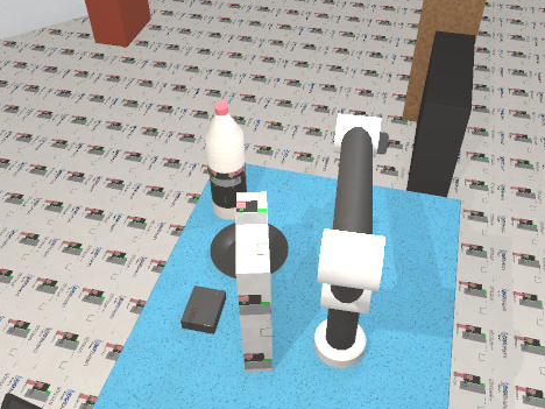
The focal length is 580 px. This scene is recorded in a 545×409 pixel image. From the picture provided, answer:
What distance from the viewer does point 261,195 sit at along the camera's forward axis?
1049 mm

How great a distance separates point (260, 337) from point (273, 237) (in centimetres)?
36.7

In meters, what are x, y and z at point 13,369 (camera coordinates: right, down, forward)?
(-0.970, 0.619, 2.157)

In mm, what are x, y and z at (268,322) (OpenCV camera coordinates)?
(-7, 208, 1024)

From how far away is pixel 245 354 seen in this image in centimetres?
109.8

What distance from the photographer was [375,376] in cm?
113.7

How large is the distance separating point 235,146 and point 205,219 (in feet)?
0.798

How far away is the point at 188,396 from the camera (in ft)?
3.647

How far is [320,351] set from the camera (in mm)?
1142

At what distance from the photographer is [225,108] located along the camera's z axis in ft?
4.085

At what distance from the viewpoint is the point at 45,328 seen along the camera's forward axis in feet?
7.497

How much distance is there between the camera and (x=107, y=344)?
223.0 cm

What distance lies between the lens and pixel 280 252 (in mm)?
1350

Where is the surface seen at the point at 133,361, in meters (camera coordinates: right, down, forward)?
(-0.281, 0.318, 1.166)
